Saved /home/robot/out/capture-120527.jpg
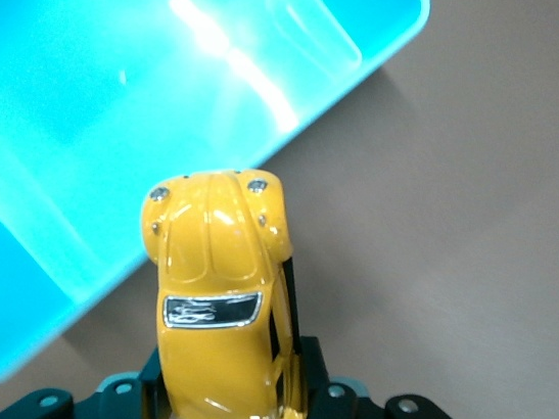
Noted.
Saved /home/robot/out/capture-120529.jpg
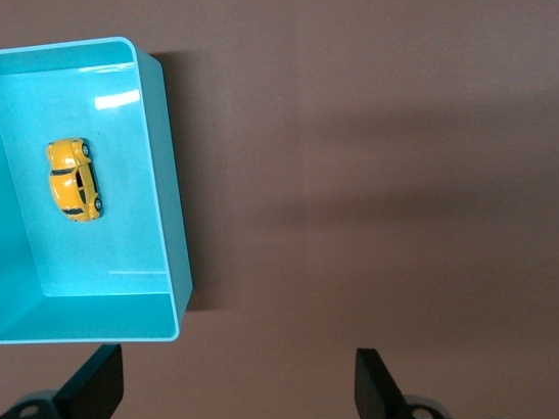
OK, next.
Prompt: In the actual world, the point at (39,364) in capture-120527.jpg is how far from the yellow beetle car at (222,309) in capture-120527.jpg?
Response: 29.9 cm

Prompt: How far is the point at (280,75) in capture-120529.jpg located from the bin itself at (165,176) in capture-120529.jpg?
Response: 17.5 cm

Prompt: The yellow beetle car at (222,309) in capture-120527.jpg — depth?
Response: 11.4 cm

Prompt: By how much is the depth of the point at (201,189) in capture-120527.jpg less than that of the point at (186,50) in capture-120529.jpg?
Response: 33.4 cm

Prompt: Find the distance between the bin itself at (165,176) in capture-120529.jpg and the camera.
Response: 43.5 cm

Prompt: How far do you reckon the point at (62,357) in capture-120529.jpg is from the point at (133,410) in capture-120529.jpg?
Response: 13.6 cm

